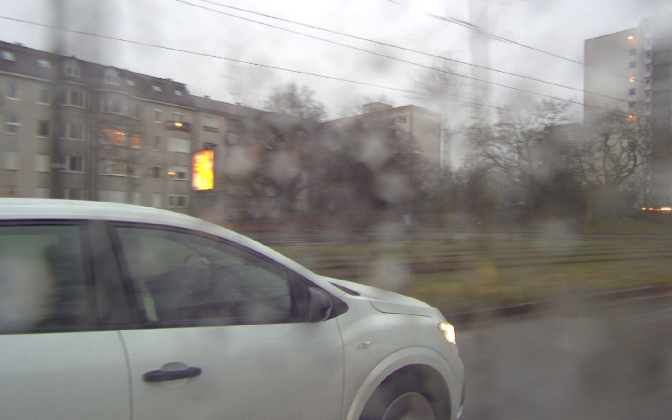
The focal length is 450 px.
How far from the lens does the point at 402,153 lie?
40722 millimetres

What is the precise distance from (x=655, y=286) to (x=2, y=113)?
147ft

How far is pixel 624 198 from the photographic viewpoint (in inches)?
2126

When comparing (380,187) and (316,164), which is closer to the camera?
(316,164)

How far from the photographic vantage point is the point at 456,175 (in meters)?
45.4

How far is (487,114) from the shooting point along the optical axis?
27.0 ft

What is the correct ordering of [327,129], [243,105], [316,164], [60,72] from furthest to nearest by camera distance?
[316,164] > [327,129] > [243,105] > [60,72]

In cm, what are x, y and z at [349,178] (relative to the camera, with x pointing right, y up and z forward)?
(107, 269, 4054)

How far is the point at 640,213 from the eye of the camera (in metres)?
53.2

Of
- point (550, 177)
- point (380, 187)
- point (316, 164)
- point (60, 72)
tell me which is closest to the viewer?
point (60, 72)

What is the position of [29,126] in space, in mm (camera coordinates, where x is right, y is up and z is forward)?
(-26975, 7086, 37643)

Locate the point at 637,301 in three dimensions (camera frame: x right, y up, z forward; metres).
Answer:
(5.31, -1.56, 8.48)

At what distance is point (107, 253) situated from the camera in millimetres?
1939

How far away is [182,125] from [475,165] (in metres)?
44.3

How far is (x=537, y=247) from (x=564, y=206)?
34069mm

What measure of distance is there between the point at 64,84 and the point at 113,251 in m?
3.20

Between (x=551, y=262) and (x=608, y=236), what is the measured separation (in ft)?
58.1

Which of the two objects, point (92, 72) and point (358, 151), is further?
point (358, 151)

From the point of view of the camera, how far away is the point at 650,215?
5278 centimetres

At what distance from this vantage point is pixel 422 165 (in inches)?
1649

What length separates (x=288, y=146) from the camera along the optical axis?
115 ft

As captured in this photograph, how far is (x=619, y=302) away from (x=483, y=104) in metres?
4.00

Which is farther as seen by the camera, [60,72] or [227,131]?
[227,131]
